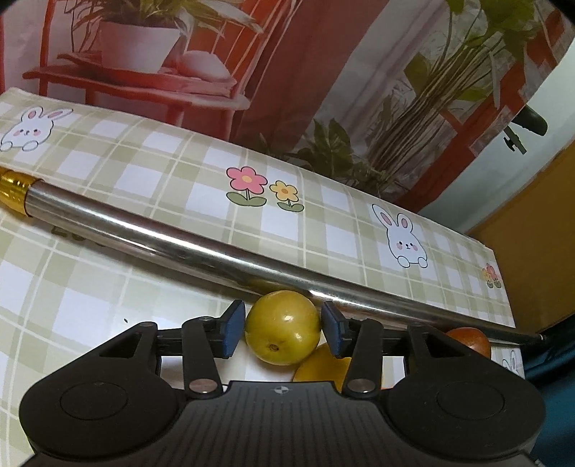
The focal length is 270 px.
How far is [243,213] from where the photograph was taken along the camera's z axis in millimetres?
229

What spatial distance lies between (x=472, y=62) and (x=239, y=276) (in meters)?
0.51

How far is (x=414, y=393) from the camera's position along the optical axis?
53 millimetres

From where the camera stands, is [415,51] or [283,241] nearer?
[283,241]

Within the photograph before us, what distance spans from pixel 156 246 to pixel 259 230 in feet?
0.30

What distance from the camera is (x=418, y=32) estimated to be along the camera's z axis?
280mm

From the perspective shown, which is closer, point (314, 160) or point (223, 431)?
point (223, 431)

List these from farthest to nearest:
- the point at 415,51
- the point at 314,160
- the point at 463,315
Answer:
1. the point at 314,160
2. the point at 415,51
3. the point at 463,315

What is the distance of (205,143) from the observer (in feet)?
0.86

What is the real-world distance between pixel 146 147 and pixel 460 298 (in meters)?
0.41

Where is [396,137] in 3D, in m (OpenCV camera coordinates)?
(0.224, -0.206, 0.462)

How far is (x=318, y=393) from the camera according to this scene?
0.06m

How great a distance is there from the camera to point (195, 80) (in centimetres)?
35.9

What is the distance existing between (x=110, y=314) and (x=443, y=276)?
362 millimetres

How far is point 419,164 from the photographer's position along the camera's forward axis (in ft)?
1.65

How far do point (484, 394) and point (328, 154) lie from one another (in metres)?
0.50

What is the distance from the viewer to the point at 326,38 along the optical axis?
31.1 centimetres

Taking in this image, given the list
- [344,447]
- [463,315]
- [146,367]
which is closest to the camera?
[344,447]

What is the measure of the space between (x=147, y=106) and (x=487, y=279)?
26.15 inches

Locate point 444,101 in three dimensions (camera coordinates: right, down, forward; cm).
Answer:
(29.9, -26.2, 37.8)

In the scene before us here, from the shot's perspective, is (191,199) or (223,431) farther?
(191,199)

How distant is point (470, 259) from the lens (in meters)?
0.37

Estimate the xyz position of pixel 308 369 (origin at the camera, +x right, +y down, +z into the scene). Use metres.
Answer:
(0.016, 0.073, 0.143)
